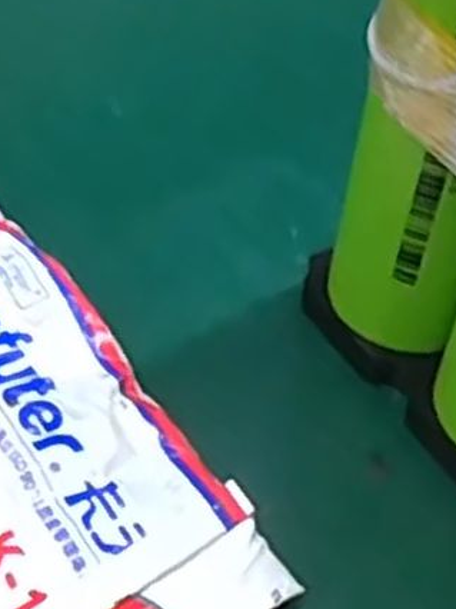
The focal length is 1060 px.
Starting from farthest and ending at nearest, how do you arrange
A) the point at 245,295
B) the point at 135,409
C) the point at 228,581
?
the point at 245,295 > the point at 135,409 > the point at 228,581

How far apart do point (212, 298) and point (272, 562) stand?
2.57 inches

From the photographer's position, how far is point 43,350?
20.0 centimetres

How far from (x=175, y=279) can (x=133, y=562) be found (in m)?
0.069

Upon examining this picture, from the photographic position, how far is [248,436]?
0.200m

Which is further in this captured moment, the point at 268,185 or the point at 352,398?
the point at 268,185

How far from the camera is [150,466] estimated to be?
189mm

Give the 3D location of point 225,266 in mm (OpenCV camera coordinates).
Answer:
(-1, -8, 229)

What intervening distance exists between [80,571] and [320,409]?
58 mm

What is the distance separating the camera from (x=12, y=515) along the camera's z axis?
0.179 m

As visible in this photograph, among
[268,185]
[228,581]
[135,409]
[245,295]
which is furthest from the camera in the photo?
[268,185]

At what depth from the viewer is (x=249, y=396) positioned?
0.679ft

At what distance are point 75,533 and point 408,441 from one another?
0.066 m

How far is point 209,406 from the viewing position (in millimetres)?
204

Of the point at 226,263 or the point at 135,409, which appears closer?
the point at 135,409

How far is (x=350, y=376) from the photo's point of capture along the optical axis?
215 mm

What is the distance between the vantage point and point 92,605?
0.170m

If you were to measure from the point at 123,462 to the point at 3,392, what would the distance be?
0.025 meters

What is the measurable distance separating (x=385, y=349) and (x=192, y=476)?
0.160ft

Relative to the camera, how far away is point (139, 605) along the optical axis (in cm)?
17.1

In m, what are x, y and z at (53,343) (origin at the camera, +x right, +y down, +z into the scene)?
(-0.032, 0.007, 0.201)

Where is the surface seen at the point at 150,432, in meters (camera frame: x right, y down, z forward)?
(-0.014, 0.023, 0.193)
